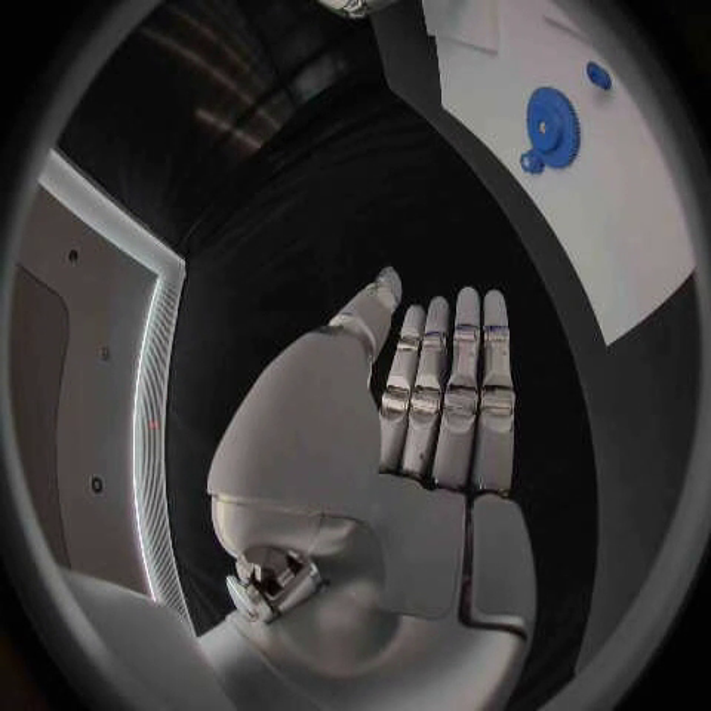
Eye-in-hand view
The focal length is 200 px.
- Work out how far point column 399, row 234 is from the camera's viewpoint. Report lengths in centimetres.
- 73.0 cm
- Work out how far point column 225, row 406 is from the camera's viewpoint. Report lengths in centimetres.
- 89.4 cm
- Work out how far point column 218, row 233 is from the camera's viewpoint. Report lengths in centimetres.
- 121.8 cm
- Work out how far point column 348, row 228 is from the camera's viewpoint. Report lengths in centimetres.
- 80.9 cm
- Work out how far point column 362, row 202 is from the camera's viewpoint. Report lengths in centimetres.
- 81.4 cm
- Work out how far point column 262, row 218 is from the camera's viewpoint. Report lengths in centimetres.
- 103.7 cm
